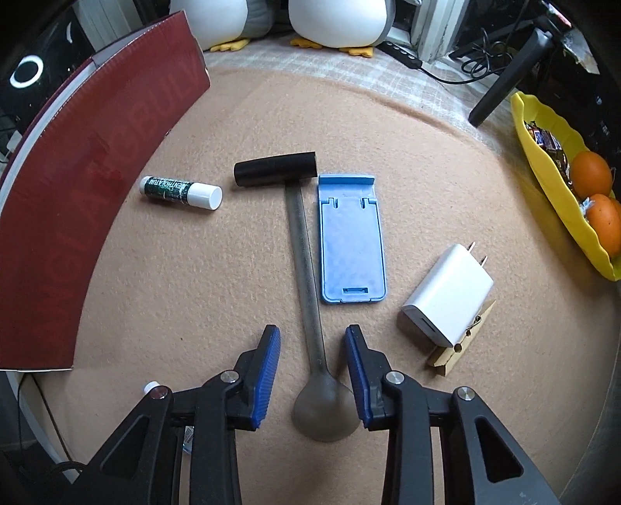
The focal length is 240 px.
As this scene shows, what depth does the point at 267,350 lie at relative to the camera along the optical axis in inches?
3.72

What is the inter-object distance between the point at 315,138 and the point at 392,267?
10.8 centimetres

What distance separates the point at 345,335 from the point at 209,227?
105mm

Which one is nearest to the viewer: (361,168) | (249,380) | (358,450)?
(249,380)

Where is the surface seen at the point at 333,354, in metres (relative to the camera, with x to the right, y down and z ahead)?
(0.012, 0.046, 0.124)

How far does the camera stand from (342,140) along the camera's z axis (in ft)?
0.516

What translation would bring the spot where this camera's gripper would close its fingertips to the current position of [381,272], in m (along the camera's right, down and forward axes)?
(0.038, -0.035, 0.001)

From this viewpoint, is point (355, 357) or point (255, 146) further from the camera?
point (255, 146)

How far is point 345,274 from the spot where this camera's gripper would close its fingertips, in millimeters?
38

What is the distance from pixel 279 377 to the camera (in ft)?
0.398

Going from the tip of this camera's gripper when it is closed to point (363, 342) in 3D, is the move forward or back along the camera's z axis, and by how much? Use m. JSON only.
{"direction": "back", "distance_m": 0.031}

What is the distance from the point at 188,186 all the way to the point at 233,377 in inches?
4.69

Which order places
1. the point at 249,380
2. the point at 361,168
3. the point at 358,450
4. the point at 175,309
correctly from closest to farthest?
the point at 249,380, the point at 358,450, the point at 175,309, the point at 361,168

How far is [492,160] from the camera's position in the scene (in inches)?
6.17

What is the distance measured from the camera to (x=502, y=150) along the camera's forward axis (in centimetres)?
16.1

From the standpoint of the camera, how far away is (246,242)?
0.457ft

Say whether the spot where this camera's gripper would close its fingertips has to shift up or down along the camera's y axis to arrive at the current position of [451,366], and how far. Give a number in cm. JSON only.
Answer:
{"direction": "down", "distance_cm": 1.8}

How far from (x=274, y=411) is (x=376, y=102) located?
0.246 metres

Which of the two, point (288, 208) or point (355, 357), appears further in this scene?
point (288, 208)

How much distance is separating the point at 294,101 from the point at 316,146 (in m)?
0.061

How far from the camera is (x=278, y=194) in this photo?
5.77 inches

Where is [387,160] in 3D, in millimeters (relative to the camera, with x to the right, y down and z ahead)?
(54, -78, 153)

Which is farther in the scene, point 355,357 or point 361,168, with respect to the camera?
point 361,168

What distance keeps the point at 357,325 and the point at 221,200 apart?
0.114m

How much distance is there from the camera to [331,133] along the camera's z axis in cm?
15.9

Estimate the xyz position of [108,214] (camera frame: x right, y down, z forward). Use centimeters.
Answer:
(-16.2, -4.5, 13.8)

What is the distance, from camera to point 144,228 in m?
0.143
